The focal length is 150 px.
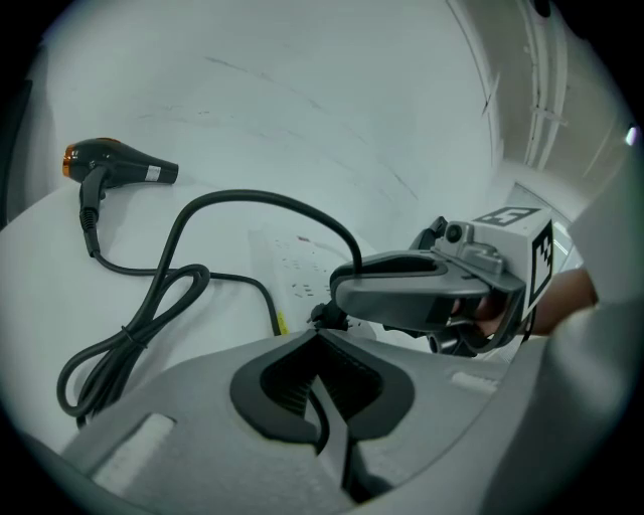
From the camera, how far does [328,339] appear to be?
90mm

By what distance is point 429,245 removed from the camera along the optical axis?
103.6cm

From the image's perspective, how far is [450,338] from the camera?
101 millimetres

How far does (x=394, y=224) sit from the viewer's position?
0.80m

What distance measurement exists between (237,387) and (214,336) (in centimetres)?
8.2

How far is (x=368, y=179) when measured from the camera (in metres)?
0.55

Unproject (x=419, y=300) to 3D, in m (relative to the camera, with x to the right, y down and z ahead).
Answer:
(0.058, 0.026, 0.079)

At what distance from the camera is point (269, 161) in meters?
0.37

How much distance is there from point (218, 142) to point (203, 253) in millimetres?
323

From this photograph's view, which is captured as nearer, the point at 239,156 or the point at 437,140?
the point at 239,156

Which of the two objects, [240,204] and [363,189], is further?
[363,189]

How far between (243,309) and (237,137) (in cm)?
40.8

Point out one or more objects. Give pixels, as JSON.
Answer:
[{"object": "plug", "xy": [328, 315]}]

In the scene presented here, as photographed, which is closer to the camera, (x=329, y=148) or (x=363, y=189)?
(x=329, y=148)

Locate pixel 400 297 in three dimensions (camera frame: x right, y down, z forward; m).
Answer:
(0.047, 0.025, 0.082)

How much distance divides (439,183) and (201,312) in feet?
3.89

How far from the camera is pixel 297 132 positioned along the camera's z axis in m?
0.35

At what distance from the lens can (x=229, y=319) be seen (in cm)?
12.0
